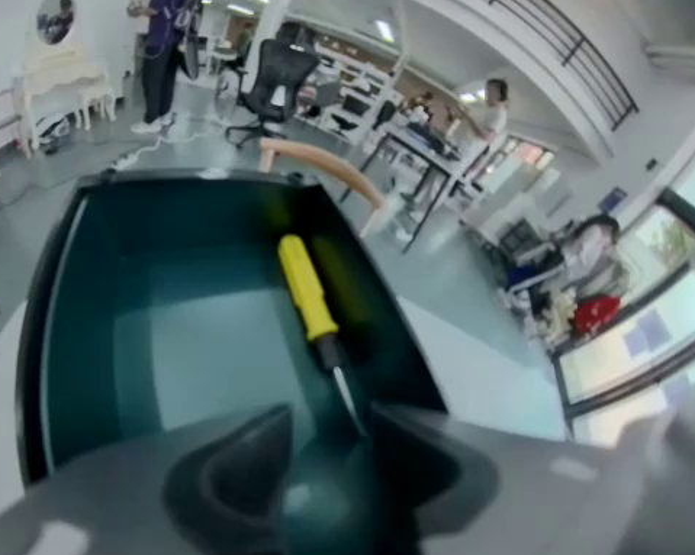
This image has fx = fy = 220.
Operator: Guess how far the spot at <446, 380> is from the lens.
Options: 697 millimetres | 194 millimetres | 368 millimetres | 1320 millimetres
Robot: 194 millimetres
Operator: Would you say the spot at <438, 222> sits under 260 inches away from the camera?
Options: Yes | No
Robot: Yes
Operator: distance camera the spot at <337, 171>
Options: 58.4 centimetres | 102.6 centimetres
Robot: 58.4 centimetres
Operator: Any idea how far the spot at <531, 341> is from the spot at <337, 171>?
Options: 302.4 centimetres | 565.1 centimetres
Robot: 302.4 centimetres
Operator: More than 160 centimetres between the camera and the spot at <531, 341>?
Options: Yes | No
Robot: Yes
